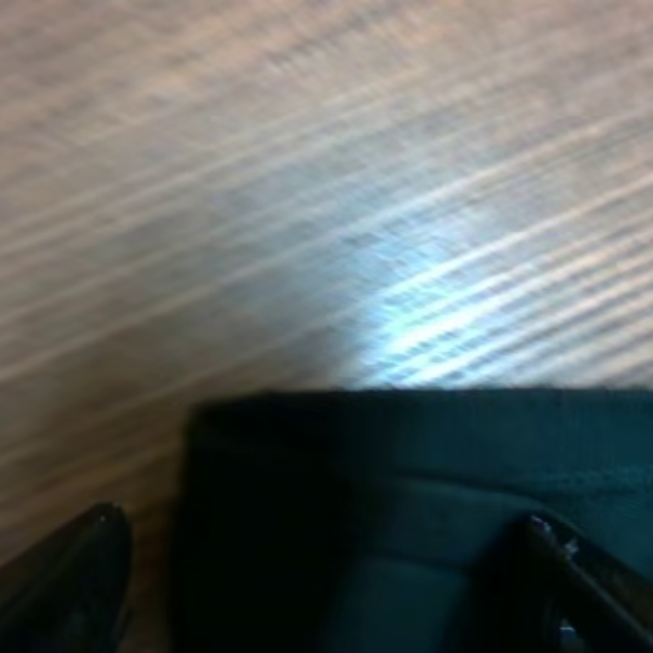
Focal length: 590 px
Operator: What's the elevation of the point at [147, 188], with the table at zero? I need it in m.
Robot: 0.000 metres
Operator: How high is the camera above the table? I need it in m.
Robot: 0.106 metres
